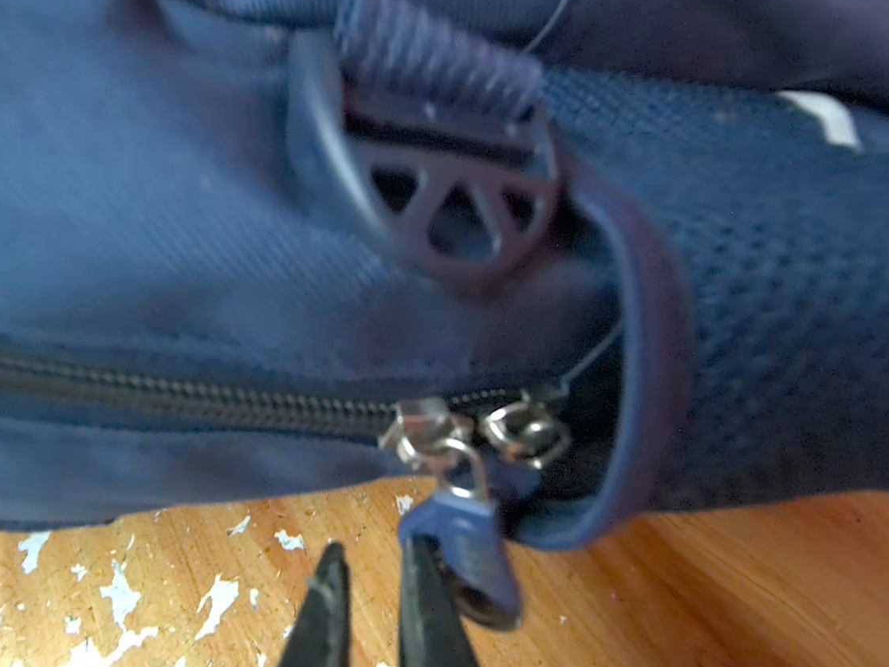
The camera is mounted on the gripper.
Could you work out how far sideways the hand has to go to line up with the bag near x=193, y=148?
0.020 m left, roughly.
